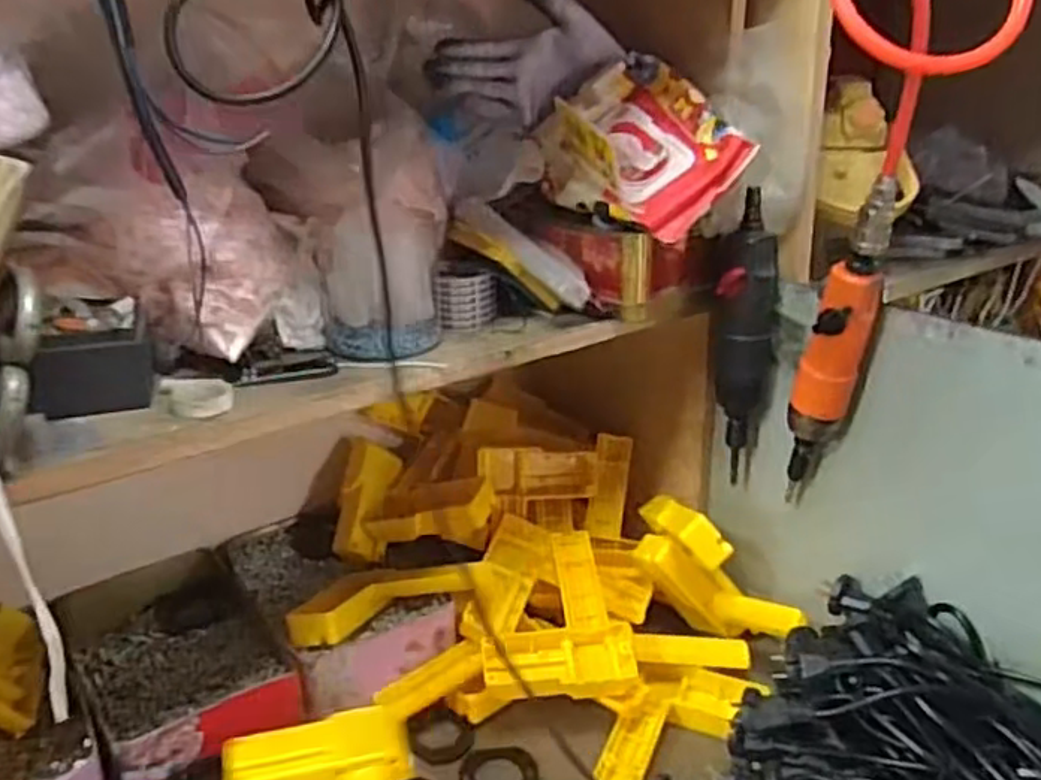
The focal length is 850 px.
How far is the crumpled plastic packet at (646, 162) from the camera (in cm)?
63.2
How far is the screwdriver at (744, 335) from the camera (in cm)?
68.2
